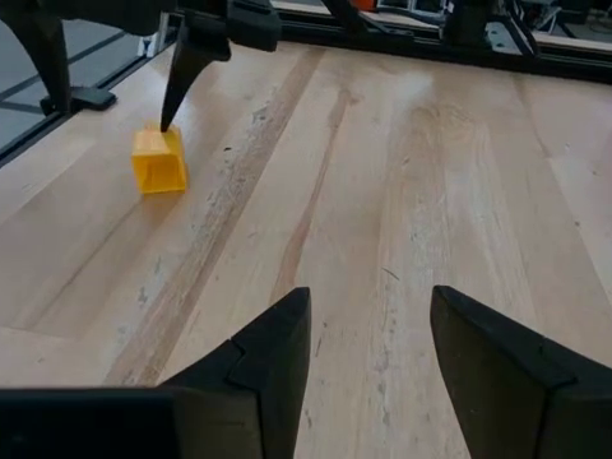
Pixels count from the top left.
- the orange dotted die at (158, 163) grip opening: 3.2 cm
